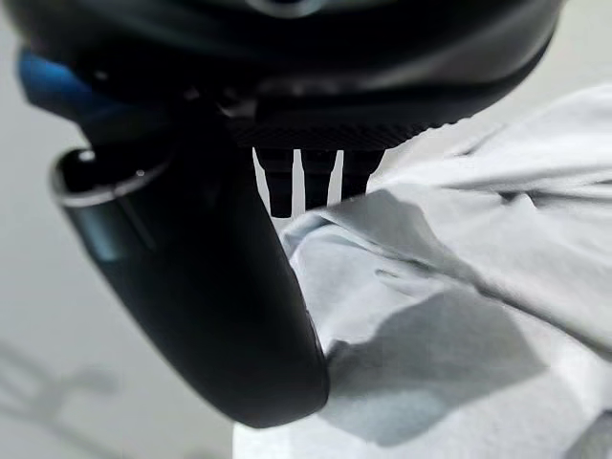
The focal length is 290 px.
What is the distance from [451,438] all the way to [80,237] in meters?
0.11

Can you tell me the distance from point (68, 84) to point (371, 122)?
56 mm

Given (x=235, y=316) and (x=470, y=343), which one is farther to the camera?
(x=470, y=343)

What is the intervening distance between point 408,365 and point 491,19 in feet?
0.30

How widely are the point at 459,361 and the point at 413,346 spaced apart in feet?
0.05

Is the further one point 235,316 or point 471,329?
point 471,329

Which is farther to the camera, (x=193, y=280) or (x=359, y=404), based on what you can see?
(x=359, y=404)

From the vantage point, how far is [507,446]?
0.08 m

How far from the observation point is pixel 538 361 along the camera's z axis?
9.4 centimetres

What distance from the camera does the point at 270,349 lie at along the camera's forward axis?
6.9 centimetres

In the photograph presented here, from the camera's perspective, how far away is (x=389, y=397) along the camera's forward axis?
94 mm

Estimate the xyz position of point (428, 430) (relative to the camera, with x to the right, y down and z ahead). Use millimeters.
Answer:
(40, 62, 94)

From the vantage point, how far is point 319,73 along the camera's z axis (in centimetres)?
5.1

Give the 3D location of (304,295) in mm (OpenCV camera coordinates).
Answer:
(0, 22, 112)

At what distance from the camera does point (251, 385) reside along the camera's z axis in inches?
2.84

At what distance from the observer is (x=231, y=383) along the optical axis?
0.07m

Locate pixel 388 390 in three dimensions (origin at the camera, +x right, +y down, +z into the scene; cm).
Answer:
(2.7, 4.9, 9.4)

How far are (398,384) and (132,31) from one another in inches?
4.27

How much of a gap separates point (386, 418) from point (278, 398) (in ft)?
0.15

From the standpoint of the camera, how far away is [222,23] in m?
0.04

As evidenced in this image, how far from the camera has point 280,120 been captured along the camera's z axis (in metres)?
0.06
